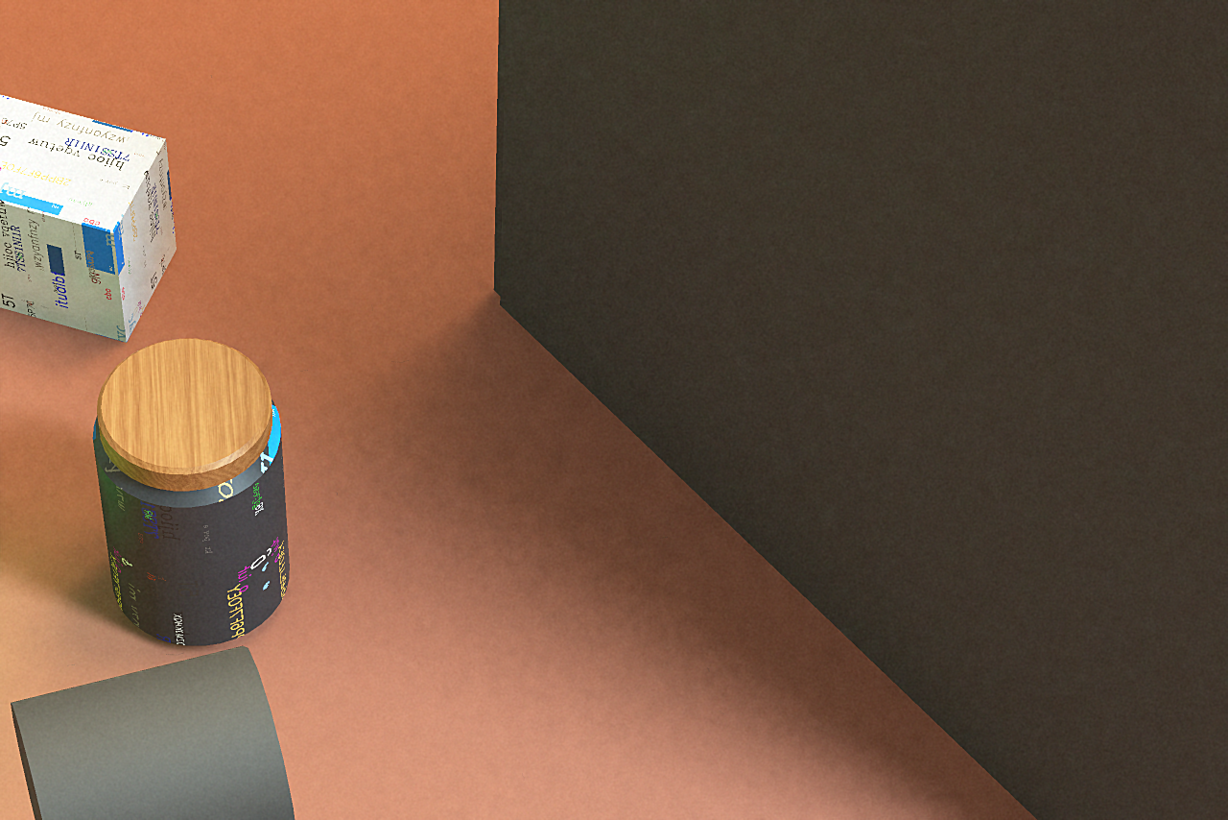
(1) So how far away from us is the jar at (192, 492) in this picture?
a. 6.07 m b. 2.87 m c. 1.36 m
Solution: c. 1.36 m
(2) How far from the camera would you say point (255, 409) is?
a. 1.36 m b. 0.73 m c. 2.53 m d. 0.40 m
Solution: a. 1.36 m
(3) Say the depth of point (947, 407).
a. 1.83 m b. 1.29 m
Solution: b. 1.29 m
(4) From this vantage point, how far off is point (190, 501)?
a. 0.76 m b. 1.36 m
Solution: b. 1.36 m
